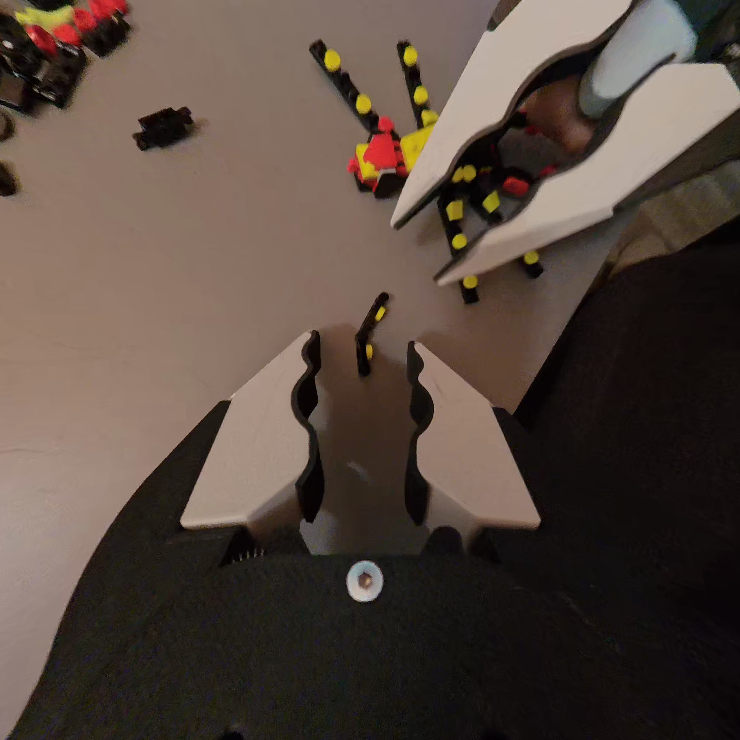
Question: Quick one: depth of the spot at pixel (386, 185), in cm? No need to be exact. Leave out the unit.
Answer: 17

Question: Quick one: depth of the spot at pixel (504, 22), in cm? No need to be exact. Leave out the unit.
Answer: 10

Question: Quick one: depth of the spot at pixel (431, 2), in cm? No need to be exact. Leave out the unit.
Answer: 20

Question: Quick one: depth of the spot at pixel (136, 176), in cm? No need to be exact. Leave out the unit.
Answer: 14

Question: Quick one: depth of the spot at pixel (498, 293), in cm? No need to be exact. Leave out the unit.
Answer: 19

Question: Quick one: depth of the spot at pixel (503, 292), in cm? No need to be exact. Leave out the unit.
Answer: 19

